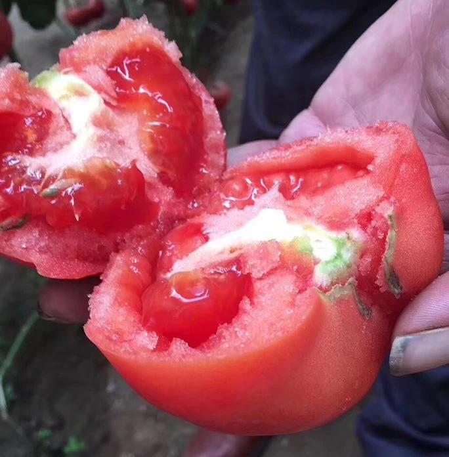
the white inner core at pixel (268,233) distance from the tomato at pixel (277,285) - 1.7 cm
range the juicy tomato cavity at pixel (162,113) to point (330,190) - 5.1 cm
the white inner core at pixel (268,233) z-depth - 21.0 cm
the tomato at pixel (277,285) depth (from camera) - 19.8 cm
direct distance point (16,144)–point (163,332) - 6.6 cm
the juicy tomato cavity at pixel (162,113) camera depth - 23.4 cm
